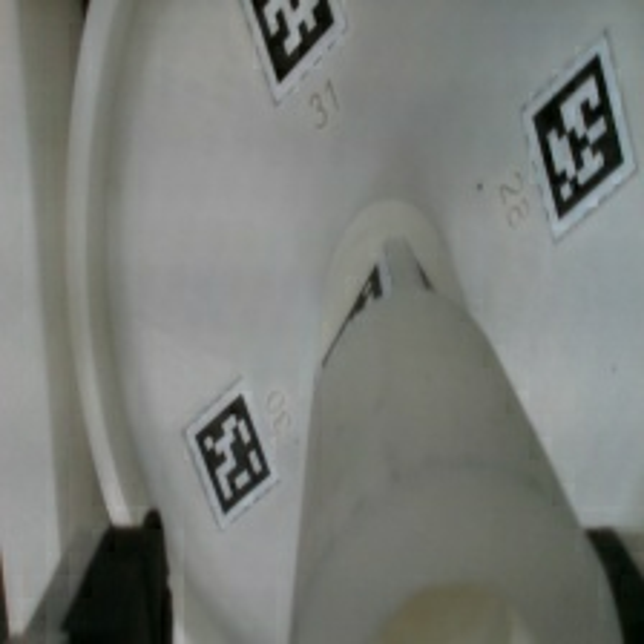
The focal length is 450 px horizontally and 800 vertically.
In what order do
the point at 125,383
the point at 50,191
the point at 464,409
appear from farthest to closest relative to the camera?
the point at 125,383 > the point at 50,191 > the point at 464,409

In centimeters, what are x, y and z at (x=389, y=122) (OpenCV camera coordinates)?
(1.9, -3.3, 13.9)

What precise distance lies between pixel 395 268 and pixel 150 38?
0.088m

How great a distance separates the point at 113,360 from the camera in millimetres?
154

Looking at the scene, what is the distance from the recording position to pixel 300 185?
0.144 metres

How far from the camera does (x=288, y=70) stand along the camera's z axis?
0.452 feet

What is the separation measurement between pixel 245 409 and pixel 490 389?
0.106m

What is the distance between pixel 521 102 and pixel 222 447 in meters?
0.116

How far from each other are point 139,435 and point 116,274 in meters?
0.033

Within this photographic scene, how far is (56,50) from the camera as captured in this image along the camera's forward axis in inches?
5.35

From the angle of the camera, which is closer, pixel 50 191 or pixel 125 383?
pixel 50 191

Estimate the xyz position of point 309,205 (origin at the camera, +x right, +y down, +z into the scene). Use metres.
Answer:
(-0.006, -0.020, 0.144)

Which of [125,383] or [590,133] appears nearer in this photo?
[590,133]

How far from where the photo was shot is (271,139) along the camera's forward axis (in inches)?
5.57

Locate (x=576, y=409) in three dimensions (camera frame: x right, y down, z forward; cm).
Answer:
(8.2, 1.7, 15.0)

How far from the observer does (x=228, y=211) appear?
146 mm

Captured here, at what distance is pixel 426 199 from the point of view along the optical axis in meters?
0.142

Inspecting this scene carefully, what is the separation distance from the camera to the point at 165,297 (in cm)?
15.2

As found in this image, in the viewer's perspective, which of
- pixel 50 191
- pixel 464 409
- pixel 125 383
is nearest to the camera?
pixel 464 409

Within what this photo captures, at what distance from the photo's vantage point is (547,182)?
139 millimetres

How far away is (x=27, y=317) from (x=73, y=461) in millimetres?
34

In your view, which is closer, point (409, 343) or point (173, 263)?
point (409, 343)

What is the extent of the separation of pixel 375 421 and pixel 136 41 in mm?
112
